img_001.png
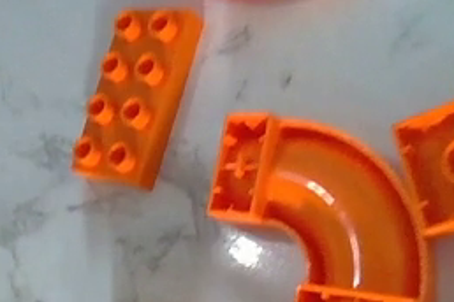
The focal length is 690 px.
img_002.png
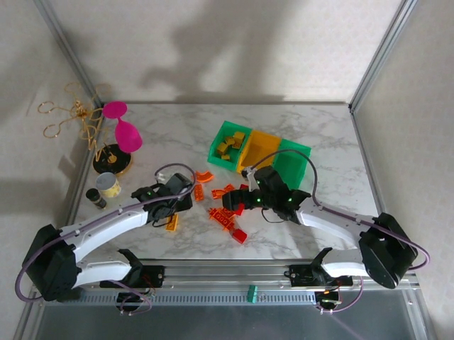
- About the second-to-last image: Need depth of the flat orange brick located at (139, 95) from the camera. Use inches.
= 9.4
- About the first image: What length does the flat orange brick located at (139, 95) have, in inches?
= 2.4
